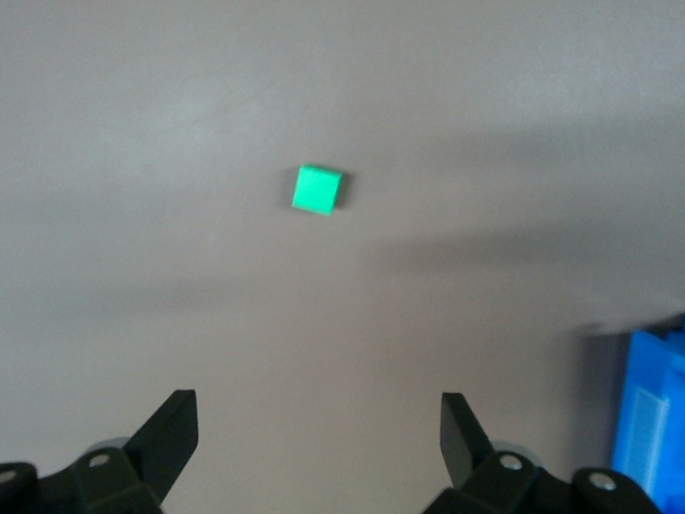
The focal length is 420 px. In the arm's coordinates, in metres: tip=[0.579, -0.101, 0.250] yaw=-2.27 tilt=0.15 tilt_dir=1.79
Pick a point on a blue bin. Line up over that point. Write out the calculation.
Blue bin: at (650, 434)
Where the gripper would land: (358, 271)
Error right in the image ≈ 0.257 m
Error up in the image ≈ -0.130 m
Image right, in the arm's axes = (cos(yaw), sin(yaw)) = (cos(-2.27), sin(-2.27)) = (-0.644, -0.765)
Image up, in the arm's axes = (-sin(yaw), cos(yaw)) = (0.765, -0.644)
Move = error right × image right + error up × image up = 0.257 × (-0.644, -0.765) + (-0.130) × (0.765, -0.644) = (-0.265, -0.113) m
Target = tip + move = (0.579, -0.101) + (-0.265, -0.113) = (0.314, -0.214) m
Length of the move = √((-0.265)² + (-0.113)²) = 0.288 m
Lined up before the move (within 0.02 m)? 0.288 ≥ 0.02, so no
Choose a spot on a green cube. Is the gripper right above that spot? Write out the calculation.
Green cube: at (317, 186)
Where the gripper would land: (358, 271)
Error right in the image ≈ -0.034 m
Error up in the image ≈ 0.084 m
Image right, in the arm's axes = (cos(yaw), sin(yaw)) = (cos(-2.27), sin(-2.27)) = (-0.644, -0.765)
Image up, in the arm's axes = (-sin(yaw), cos(yaw)) = (0.765, -0.644)
Move = error right × image right + error up × image up = -0.034 × (-0.644, -0.765) + 0.084 × (0.765, -0.644) = (0.086, -0.028) m
Target = tip + move = (0.579, -0.101) + (0.086, -0.028) = (0.665, -0.129) m
Length of the move = √(0.086² + (-0.028)²) = 0.090 m
Lined up (within 0.02 m)? 0.090 ≥ 0.02, so no
